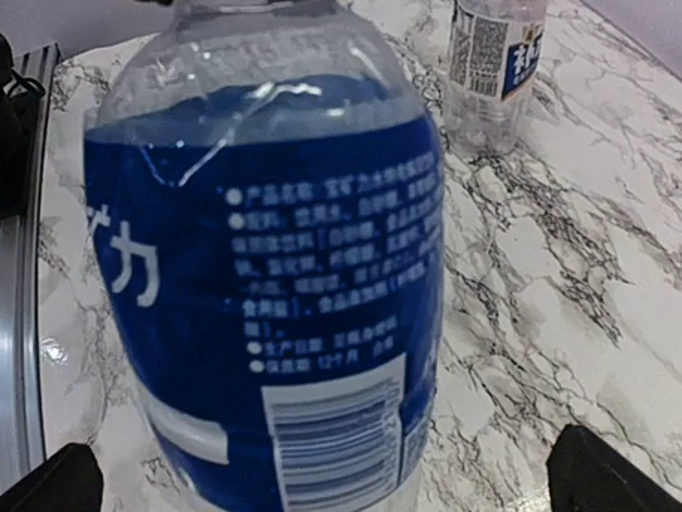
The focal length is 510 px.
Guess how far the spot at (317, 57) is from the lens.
6.1 centimetres
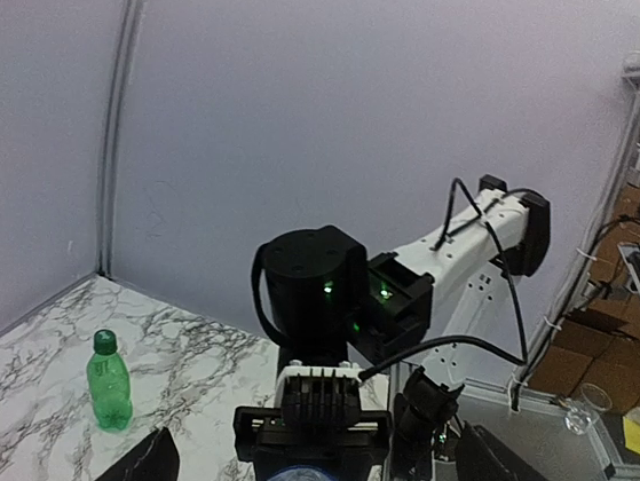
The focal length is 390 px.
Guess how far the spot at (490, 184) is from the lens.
43.6 centimetres
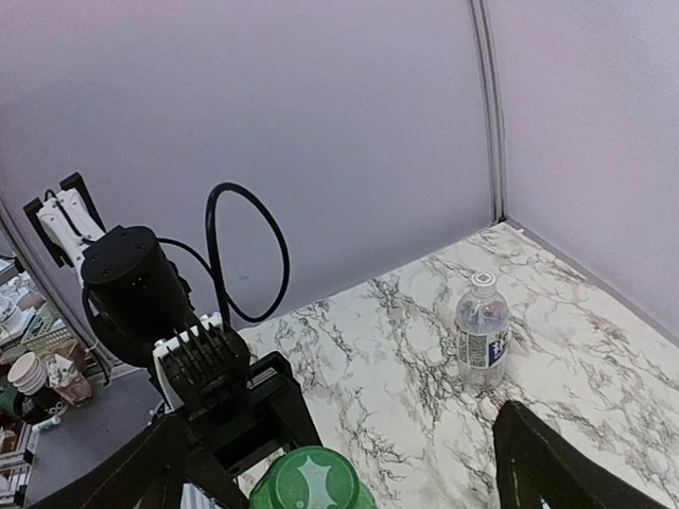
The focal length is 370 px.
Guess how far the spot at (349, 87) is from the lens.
63.5 centimetres
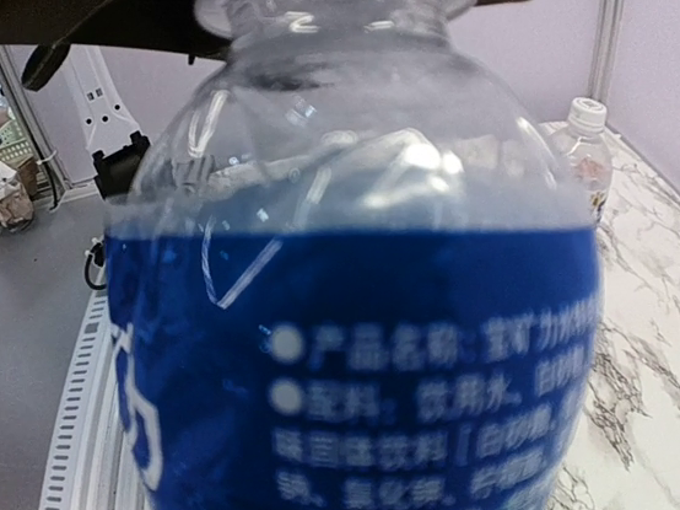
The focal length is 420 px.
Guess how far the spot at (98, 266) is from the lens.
50.2 centimetres
